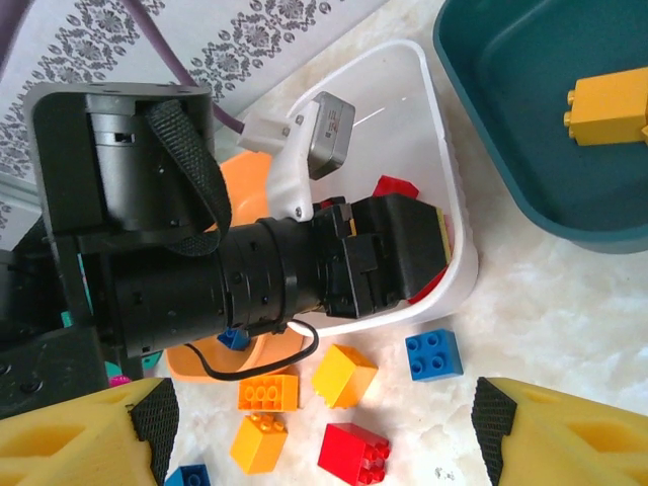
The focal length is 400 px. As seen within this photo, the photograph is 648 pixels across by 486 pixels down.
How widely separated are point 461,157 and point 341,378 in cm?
20.8

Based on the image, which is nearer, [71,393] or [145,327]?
[71,393]

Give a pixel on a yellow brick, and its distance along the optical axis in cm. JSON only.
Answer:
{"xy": [608, 106], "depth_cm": 24.2}

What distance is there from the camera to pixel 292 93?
537mm

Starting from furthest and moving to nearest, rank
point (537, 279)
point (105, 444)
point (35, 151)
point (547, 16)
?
point (547, 16), point (537, 279), point (35, 151), point (105, 444)

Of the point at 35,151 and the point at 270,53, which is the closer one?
the point at 35,151

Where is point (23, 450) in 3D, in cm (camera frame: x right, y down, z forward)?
(-5.0, 3.4, 6.6)

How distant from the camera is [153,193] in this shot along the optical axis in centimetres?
15.2

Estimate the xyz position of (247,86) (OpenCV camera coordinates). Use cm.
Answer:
(-11.1, -23.3, 57.6)

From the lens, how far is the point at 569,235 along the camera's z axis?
0.677 feet

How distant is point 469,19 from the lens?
32.3cm

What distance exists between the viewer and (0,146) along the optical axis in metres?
0.67

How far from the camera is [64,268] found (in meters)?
0.14

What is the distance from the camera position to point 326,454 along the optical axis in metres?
0.30

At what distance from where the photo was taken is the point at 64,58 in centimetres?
52.4

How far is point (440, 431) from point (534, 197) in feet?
0.57

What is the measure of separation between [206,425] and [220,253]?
33.4 cm

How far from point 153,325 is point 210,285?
30 mm
